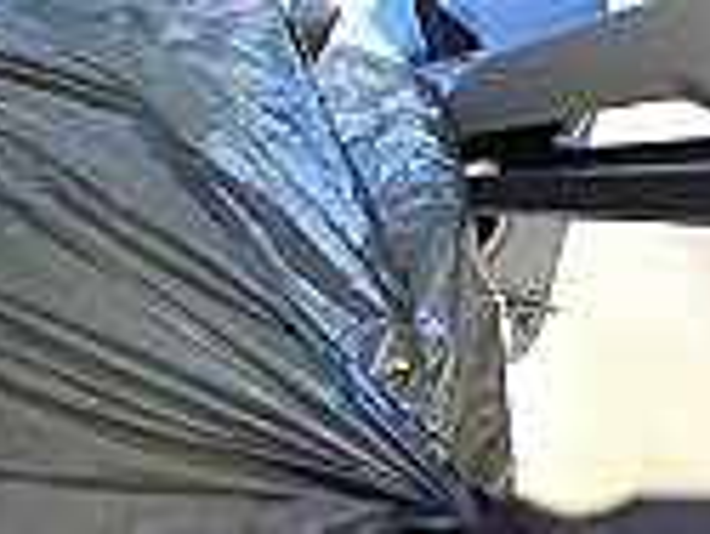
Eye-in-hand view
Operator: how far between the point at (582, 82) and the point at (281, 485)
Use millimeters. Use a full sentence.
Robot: The real-world distance between the point at (582, 82) and the point at (281, 485) is approximately 167mm.
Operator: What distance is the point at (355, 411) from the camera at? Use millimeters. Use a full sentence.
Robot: Relative to the camera, the point at (355, 411) sits at a depth of 116mm.
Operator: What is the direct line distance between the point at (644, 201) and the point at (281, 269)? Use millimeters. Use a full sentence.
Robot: The 3D distance between the point at (644, 201) and the point at (281, 269) comes to 136mm.
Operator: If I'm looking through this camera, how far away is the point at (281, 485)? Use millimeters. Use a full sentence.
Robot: Looking through the camera, the point at (281, 485) is about 114mm away.
